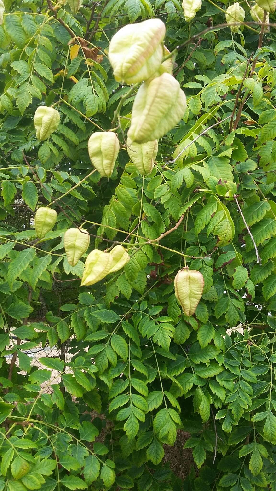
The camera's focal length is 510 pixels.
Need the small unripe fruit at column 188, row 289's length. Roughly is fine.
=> 5 centimeters
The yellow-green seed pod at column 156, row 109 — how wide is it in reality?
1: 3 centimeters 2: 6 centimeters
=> 1
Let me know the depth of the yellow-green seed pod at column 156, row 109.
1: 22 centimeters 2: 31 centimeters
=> 2
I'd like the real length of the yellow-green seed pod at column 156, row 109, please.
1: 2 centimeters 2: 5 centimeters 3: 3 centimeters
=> 2
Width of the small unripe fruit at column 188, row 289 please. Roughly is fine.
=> 3 centimeters
